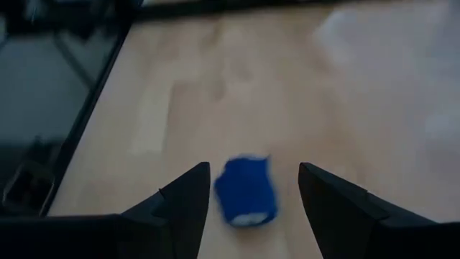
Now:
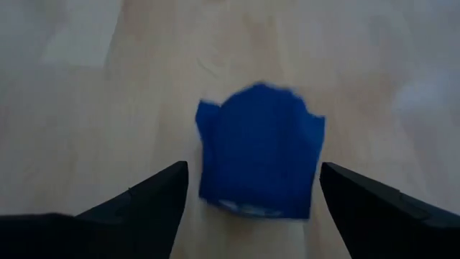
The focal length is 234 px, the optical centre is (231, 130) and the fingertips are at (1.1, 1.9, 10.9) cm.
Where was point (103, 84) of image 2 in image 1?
[162, 161]
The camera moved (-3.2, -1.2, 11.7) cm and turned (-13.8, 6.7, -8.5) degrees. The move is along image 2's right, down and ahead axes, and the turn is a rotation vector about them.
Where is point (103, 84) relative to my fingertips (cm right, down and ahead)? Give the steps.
Match in image 1: (162, 161)
Lens distortion: small
Corrected for the turn = (162, 161) rotated by (13.8, -6.7, 8.5) degrees = (131, 91)
Parallax in x = 131 − 103 = 28 px
Pixels from centre = 131 − 231 = -100 px
Depth = (focal length × move right − pixels from centre × move ahead) / parallax = (234 × (-3.2) − (-100) × 11.7) / 28 = (-748.8 − (-1170)) / 28 = 421.2 / 28 = 15.0 cm
Right of the camera = (x − centre x) × depth / focal length = (103 − 231) × 15.0 / 234 = -8.2 cm
Down from the camera = (y − centre y) × depth / focal length = (84 − 130) × 15.0 / 234 = -2.9 cm
From the fingertips = (right, down, depth) − fingertips = (-8.2, -2.9, 15.0) − (1.1, 1.9, 10.9) = (-9.3, -4.8, 4.1) cm
Would closing now pinch that exact spot? no
